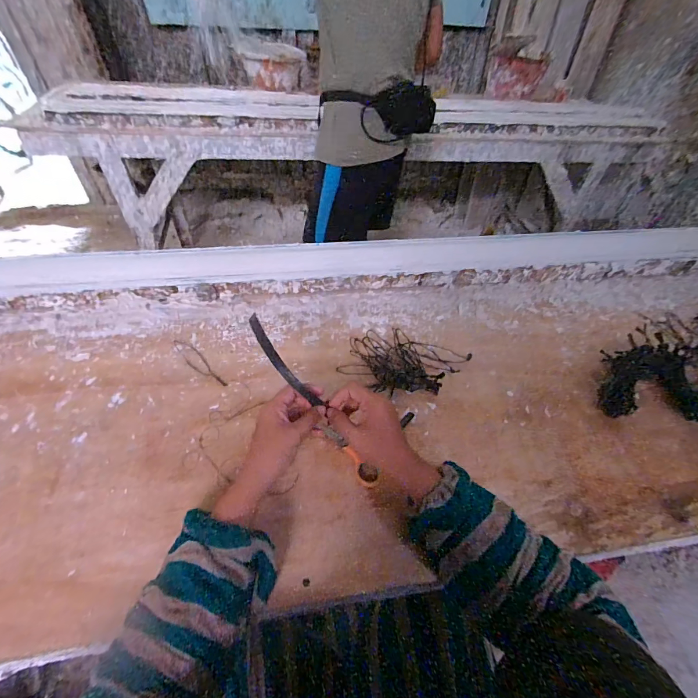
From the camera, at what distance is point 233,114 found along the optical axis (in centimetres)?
124.3

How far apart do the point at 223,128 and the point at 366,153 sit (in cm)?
53.1

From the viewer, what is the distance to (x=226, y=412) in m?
0.517

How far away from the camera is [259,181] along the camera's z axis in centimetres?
238.3

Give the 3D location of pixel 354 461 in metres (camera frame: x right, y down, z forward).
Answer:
(0.007, 0.143, 0.466)

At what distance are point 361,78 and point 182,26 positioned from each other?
55.22 inches

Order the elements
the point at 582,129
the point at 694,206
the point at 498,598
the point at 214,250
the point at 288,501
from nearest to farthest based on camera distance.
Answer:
the point at 498,598, the point at 288,501, the point at 214,250, the point at 582,129, the point at 694,206

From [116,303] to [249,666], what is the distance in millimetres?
562

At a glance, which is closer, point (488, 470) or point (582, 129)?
point (488, 470)

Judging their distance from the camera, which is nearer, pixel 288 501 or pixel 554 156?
pixel 288 501

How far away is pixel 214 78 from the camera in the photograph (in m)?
1.943

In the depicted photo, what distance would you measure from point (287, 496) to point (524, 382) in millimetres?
407

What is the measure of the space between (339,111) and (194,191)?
1.604 m

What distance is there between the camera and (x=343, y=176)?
1.116 metres

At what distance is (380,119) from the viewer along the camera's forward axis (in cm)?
102.2

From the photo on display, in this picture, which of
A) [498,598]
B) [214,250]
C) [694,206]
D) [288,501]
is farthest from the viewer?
[694,206]

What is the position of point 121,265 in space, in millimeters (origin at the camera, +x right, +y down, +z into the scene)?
(-403, -148, 651)

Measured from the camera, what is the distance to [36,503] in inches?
16.68

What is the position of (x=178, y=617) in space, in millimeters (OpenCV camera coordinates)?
(-146, 230, 315)

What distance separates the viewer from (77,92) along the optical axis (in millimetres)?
1233

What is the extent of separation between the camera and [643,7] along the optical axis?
167.1 centimetres

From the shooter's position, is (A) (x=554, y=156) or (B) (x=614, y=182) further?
(B) (x=614, y=182)

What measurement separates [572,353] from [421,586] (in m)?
0.465
